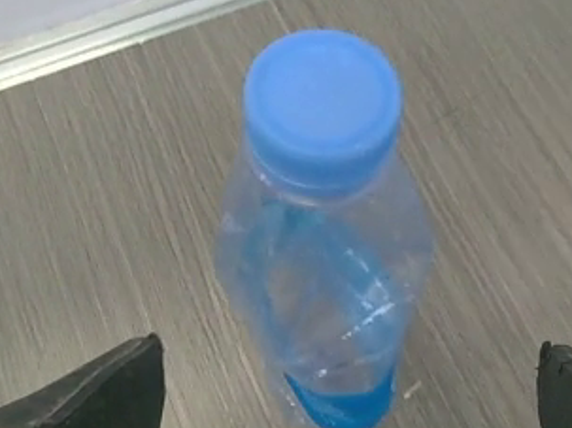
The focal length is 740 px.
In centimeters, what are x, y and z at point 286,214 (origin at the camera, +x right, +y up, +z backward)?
(0.0, 0.0, -16.8)

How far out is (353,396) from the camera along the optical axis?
24.0 cm

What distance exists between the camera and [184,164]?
1.301 feet

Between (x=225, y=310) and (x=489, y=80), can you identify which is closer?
(x=225, y=310)

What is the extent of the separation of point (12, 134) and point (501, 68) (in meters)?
0.27

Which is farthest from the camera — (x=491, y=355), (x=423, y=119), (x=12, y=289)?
(x=423, y=119)

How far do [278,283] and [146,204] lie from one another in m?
0.21

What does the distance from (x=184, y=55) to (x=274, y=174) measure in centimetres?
29.3

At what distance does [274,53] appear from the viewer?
0.498ft

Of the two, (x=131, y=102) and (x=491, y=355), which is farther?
(x=131, y=102)

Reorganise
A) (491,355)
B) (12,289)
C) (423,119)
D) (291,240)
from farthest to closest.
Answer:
(423,119) → (12,289) → (491,355) → (291,240)

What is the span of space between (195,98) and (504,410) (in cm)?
23.0

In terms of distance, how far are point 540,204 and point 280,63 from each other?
261 mm

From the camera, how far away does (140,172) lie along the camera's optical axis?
39.6cm

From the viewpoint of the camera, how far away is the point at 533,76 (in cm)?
40.9

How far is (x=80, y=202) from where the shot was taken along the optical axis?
0.39m

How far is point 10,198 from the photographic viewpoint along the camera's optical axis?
1.291ft

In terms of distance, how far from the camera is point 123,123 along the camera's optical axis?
0.41 m

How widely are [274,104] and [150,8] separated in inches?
13.43

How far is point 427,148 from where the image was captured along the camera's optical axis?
1.287 ft

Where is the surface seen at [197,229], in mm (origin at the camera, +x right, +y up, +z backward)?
(-44, -8, -379)

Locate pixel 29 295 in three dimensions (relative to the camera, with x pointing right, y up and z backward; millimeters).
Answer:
(-123, -40, -369)

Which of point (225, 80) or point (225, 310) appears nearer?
point (225, 310)
